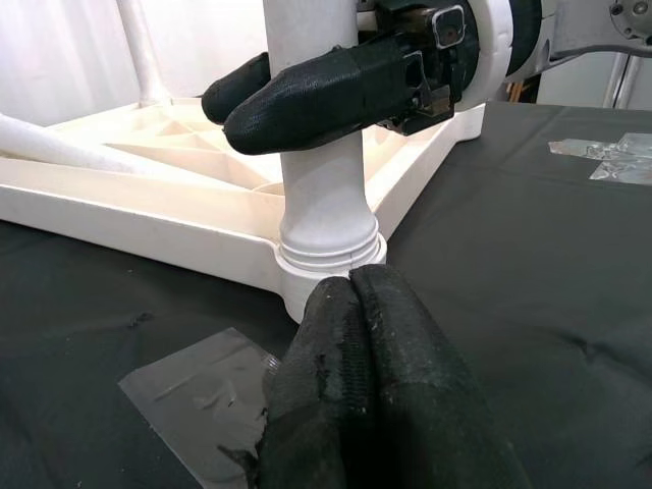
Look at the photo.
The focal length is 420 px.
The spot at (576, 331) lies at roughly 19 cm from the camera.
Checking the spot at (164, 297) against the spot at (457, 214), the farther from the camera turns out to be the spot at (457, 214).
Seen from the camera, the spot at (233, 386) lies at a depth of 17 cm.
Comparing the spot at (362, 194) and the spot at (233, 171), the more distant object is the spot at (233, 171).
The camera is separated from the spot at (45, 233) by 33 cm.
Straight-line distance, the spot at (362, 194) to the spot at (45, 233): 28 cm.
